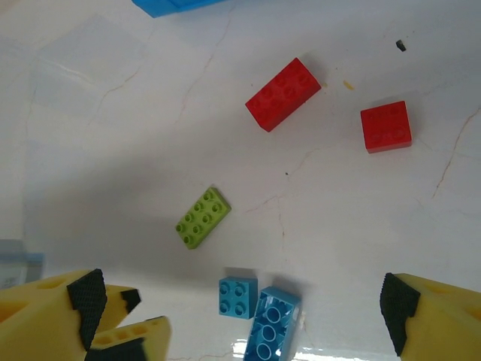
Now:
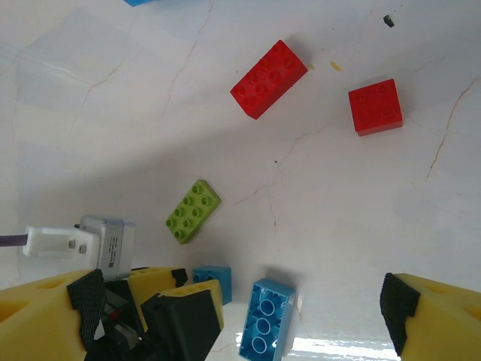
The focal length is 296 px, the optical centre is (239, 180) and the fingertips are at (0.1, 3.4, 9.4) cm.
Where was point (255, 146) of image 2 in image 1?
[267, 157]
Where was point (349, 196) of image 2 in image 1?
[357, 211]
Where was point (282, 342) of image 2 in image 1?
[286, 350]
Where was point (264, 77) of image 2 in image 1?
[279, 92]
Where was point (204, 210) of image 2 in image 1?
[214, 217]
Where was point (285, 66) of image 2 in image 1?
[299, 83]
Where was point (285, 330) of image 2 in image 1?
[289, 338]
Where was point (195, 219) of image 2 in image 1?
[205, 225]
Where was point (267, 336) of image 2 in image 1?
[272, 343]
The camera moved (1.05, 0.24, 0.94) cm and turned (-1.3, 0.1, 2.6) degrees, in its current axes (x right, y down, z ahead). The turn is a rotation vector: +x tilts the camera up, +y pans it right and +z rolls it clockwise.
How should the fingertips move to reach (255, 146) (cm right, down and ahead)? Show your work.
In image 1: (267, 157)
Lens distortion: small
With the camera's turn undone = (267, 157) rotated by (1.3, -0.1, -2.6) degrees = (265, 149)
Shift in x = 265 - 255 = 10 px
Pixels from centre = 265 - 239 = 26 px
Depth = (focal length * move right - pixels from centre * move ahead) / shift = (296 * 1.05 - 26 * 0.94) / 10 = (310.8 - 24.44) / 10 = 286.36 / 10 = 28.6 cm
Right of the camera = (x - centre x) * depth / focal length = (255 - 239) * 28.6 / 296 = 1.5 cm
Down from the camera = (y - centre y) * depth / focal length = (146 - 180) * 28.6 / 296 = -3.3 cm
Offset = (right, down, depth) - fingertips = (1.5, -3.3, 28.6) - (0.1, 3.4, 9.4) = (1.4, -6.7, 19.2) cm
Between the fingers? no
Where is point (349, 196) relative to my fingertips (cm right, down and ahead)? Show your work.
In image 1: (357, 211)
Lens distortion: small
With the camera's turn undone = (357, 211) rotated by (1.3, -0.1, -2.6) degrees = (357, 199)
Shift in x = 357 - 349 = 8 px, too small to triangulate
Depth: about 23.3 cm
Right of the camera = (x - centre x) * depth / focal length = (349 - 239) * 23.3 / 296 = 8.7 cm
Down from the camera = (y - centre y) * depth / focal length = (196 - 180) * 23.3 / 296 = 1.3 cm
Offset = (right, down, depth) - fingertips = (8.7, 1.3, 23.3) - (0.1, 3.4, 9.4) = (8.6, -2.1, 13.9) cm
Between the fingers? no
